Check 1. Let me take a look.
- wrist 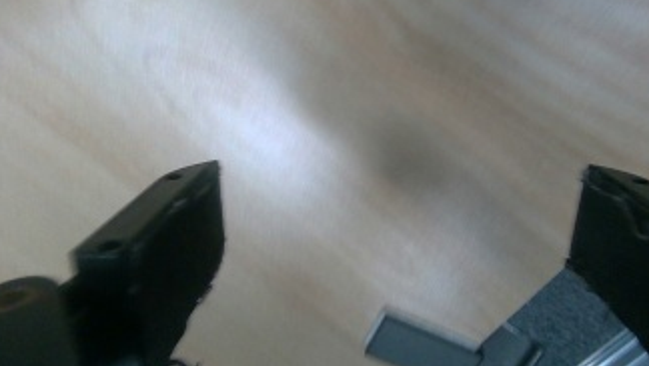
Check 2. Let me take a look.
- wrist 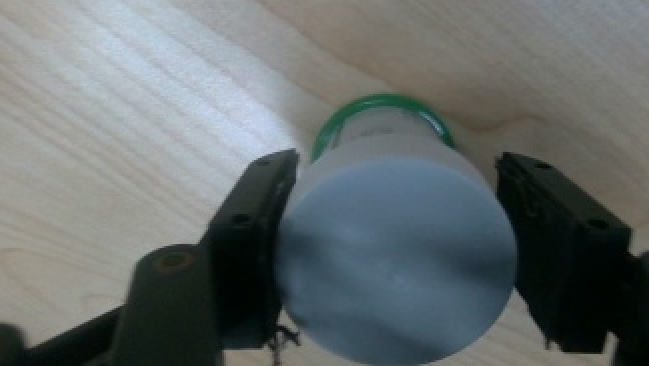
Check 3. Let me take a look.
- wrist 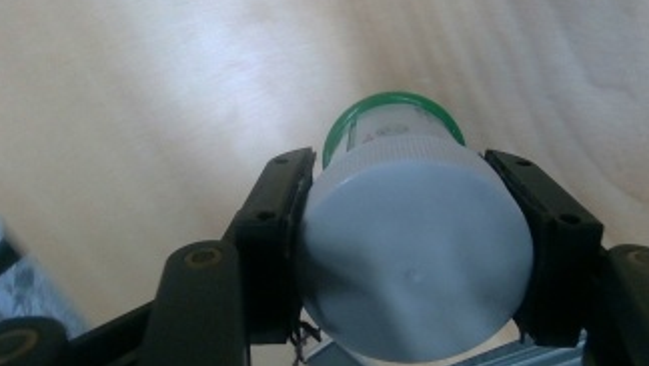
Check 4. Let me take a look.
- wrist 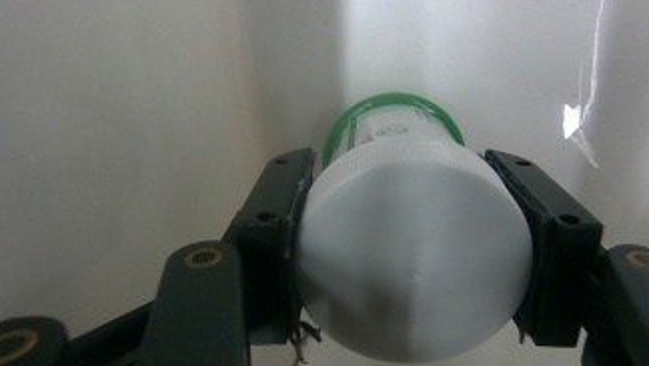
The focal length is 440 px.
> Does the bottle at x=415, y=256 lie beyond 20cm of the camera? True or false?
false
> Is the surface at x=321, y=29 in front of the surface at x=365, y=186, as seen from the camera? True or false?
false
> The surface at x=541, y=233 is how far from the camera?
7.4cm
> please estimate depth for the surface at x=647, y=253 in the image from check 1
7.0cm
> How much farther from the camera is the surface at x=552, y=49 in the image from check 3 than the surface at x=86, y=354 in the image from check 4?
8.4cm
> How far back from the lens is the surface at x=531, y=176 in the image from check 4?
8.8cm
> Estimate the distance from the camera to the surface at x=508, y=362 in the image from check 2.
14.4cm
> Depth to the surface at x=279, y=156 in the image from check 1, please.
16.0cm
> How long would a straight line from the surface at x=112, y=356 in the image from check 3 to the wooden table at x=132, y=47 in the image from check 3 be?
12.6cm
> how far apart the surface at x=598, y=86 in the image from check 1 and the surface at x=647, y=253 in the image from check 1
9.3cm
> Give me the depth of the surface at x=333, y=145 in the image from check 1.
15.7cm
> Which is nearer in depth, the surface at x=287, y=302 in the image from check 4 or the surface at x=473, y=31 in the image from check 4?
the surface at x=287, y=302 in the image from check 4
